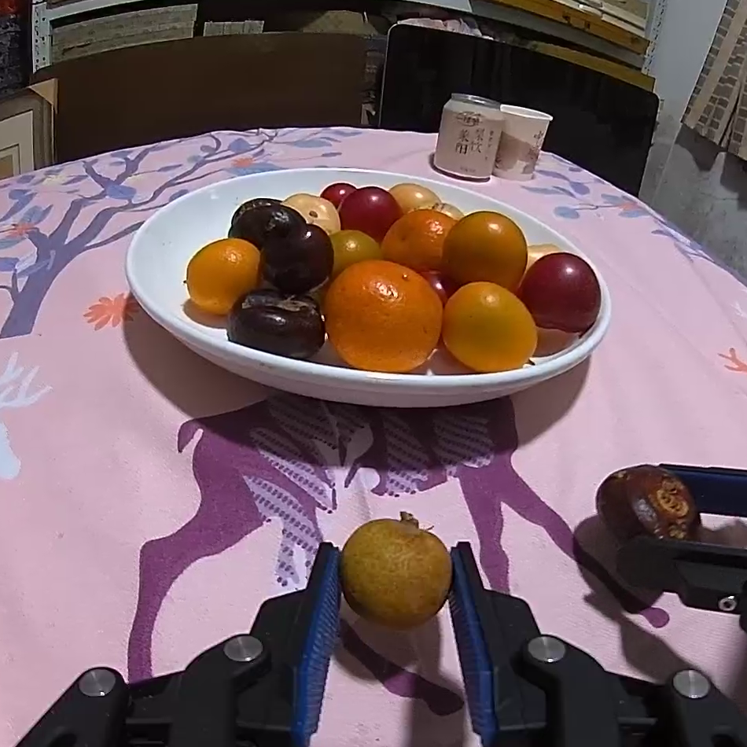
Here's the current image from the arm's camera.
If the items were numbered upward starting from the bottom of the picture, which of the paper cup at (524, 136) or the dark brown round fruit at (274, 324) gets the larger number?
the paper cup
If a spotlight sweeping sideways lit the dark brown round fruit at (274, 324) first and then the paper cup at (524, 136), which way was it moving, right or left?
right
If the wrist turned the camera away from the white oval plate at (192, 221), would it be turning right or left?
right
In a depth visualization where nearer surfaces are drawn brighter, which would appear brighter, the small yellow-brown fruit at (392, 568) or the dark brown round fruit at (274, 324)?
the small yellow-brown fruit
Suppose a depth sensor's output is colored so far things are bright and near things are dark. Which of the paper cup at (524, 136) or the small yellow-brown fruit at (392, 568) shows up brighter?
the paper cup
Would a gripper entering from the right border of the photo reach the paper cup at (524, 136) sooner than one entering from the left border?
yes
